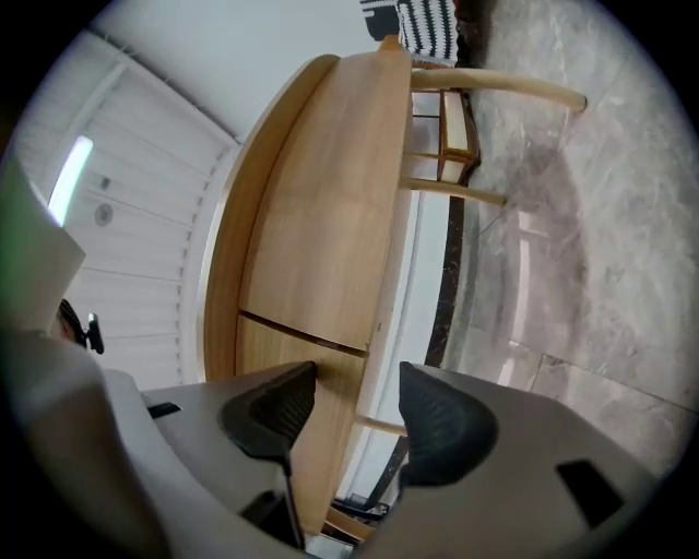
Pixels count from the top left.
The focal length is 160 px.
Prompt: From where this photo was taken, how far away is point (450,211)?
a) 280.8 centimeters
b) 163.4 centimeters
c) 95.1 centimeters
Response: c) 95.1 centimeters

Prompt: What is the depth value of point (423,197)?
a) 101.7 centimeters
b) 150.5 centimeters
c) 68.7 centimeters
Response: a) 101.7 centimeters

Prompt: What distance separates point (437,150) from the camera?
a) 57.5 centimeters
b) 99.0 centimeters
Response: b) 99.0 centimeters

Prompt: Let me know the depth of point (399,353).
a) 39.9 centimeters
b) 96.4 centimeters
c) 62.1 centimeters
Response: b) 96.4 centimeters

